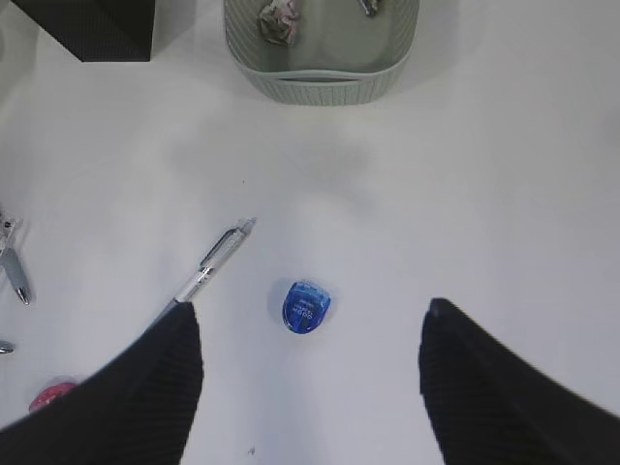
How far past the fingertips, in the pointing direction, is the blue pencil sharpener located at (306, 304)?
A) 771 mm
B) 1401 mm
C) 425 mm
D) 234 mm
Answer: D
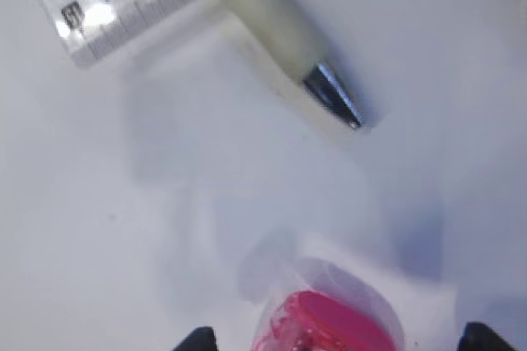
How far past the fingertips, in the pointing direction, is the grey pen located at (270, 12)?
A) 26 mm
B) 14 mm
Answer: A
